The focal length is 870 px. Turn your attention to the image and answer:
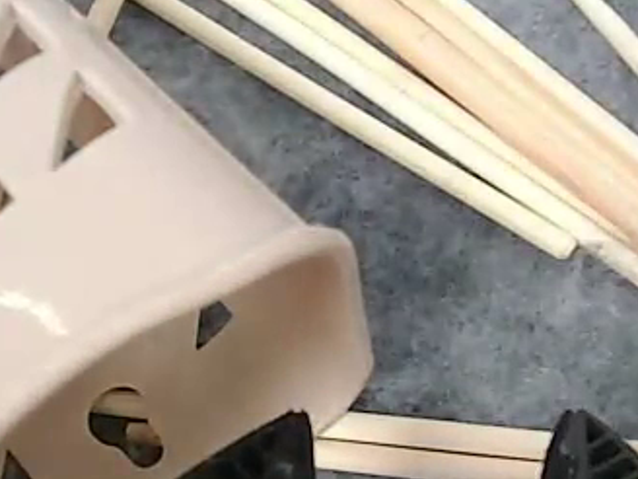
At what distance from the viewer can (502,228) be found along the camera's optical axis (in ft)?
0.60

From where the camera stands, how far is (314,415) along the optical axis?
0.542 ft

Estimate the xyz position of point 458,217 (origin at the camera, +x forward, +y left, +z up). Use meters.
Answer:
(0.187, -0.030, 0.005)

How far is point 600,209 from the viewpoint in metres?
0.18

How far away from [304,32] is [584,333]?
94 mm

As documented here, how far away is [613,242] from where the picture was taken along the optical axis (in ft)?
0.58

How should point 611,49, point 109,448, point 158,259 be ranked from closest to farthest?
point 158,259, point 109,448, point 611,49

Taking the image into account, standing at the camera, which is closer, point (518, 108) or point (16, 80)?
point (16, 80)

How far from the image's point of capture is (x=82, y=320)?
0.314 feet

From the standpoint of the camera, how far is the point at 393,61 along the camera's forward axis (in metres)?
0.20

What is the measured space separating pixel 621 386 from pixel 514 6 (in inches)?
3.81

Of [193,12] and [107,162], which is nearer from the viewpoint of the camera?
[107,162]

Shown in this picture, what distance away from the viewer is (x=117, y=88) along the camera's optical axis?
0.11m

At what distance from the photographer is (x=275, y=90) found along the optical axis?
20.6cm

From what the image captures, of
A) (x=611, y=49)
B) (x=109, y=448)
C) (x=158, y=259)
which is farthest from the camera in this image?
(x=611, y=49)

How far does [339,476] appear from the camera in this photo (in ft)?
0.54

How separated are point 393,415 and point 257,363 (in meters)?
0.03

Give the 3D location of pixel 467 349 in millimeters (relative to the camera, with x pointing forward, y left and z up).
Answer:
(173, -30, -22)

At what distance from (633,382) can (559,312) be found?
20mm

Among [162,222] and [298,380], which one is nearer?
[162,222]

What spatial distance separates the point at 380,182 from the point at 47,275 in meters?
0.10

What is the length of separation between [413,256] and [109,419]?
6.9 cm

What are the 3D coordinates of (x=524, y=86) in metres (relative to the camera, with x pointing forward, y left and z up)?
(0.195, -0.046, 0.034)
